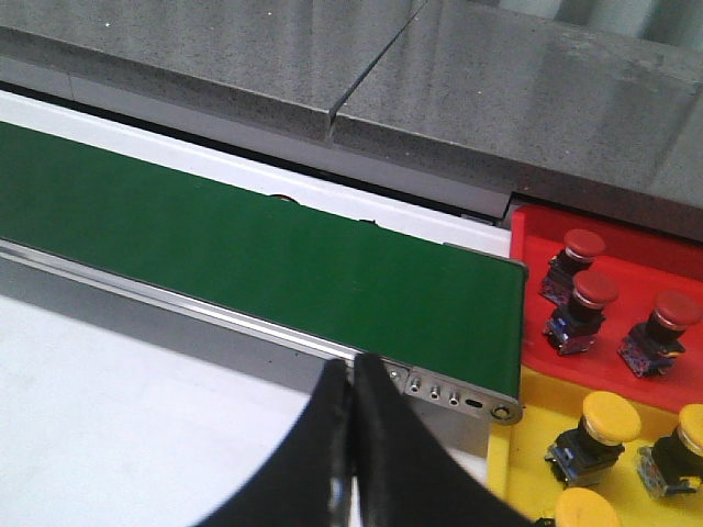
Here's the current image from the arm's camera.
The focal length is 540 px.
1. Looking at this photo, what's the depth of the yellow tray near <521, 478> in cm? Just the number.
40.3
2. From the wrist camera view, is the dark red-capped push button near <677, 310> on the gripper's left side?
nope
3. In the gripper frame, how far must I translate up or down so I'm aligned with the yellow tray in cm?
22.8 down
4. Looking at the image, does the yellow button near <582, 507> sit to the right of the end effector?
yep
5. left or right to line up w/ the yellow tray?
right
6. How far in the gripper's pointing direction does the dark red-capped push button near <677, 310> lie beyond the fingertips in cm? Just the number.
31.0
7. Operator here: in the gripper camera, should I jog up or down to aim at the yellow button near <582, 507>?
down
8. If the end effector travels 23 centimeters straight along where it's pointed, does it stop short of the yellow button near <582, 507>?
nope
